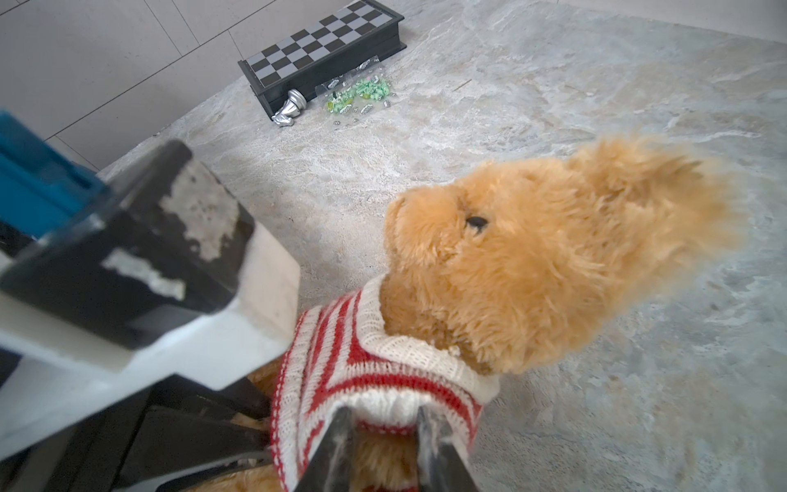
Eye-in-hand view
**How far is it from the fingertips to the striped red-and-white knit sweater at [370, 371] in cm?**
1.6 centimeters.

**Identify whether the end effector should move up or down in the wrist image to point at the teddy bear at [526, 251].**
Up.

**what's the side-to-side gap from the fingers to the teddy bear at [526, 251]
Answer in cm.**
Right 5.8 centimeters.

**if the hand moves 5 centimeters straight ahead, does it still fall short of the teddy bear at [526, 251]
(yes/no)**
No.

